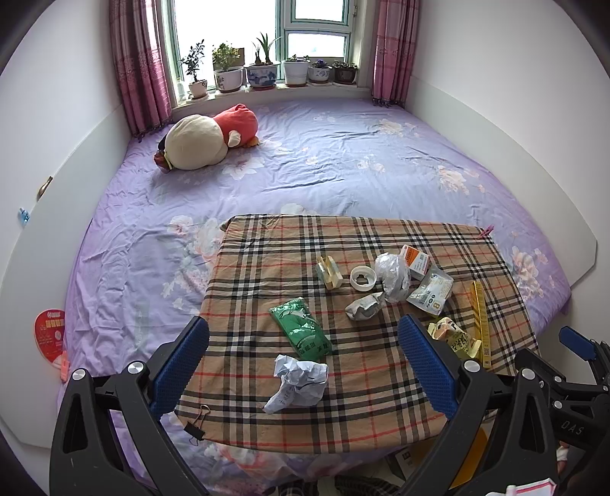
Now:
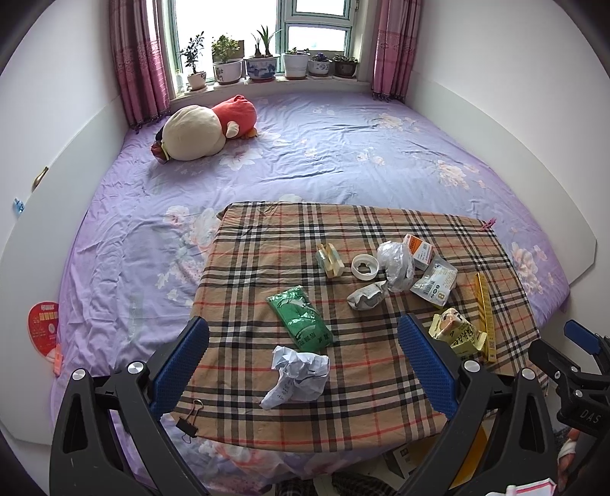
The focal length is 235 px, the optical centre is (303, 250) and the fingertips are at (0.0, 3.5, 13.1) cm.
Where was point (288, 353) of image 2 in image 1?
[289, 362]
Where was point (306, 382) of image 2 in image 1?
[306, 388]
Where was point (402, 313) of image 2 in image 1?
[399, 321]
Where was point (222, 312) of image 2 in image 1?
[227, 323]
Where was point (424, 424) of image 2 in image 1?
[418, 428]
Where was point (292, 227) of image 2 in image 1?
[293, 240]
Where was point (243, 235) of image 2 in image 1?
[246, 248]
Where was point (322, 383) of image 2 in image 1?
[321, 389]
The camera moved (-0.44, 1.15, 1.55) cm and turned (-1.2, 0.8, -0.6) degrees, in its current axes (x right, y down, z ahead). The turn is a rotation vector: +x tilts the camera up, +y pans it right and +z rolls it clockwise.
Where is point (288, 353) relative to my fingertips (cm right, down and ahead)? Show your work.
In image 1: (289, 362)
Lens distortion: small
With the camera's turn undone = (289, 362) rotated by (1.2, -0.8, 0.6) degrees = (285, 356)
Parallax in x = 285 - 288 = -3 px, too small to triangulate
Depth ≈ 21.4 cm
Right of the camera ≈ -1.5 cm
Down from the camera ≈ 10.1 cm
Offset = (right, down, depth) - fingertips = (-1.5, 10.1, 21.4) - (0.0, 3.5, 13.1) = (-1.5, 6.6, 8.3) cm
If I closed now, would that point be between the fingertips? no
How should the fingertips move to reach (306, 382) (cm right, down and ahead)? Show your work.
In image 1: (306, 388)
Lens distortion: too large to triangulate
Depth ≈ 19.9 cm
Right of the camera ≈ 0.3 cm
Down from the camera ≈ 12.5 cm
Offset = (right, down, depth) - fingertips = (0.3, 12.5, 19.9) - (0.0, 3.5, 13.1) = (0.3, 9.0, 6.8) cm
If I closed now, would that point be between the fingertips? no
